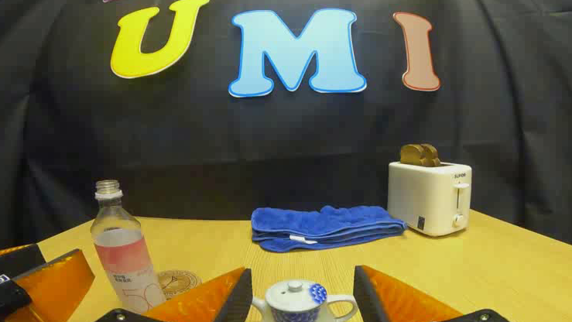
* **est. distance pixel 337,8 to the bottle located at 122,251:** 86.4 cm
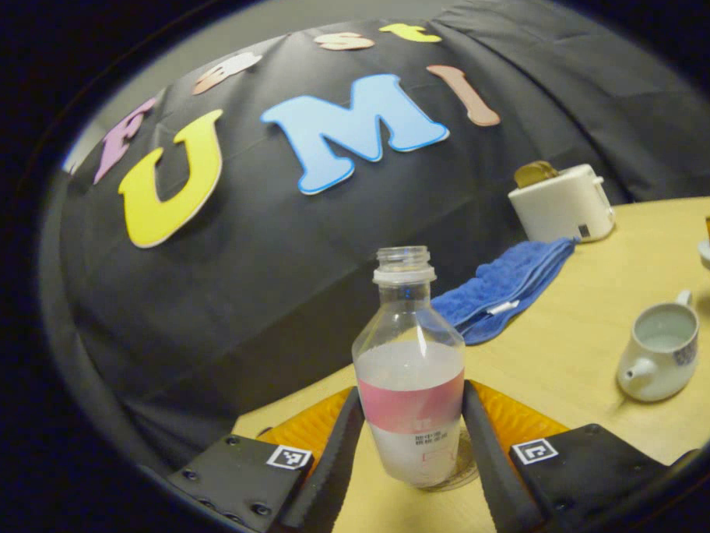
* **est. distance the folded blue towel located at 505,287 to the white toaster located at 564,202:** 25.5 cm
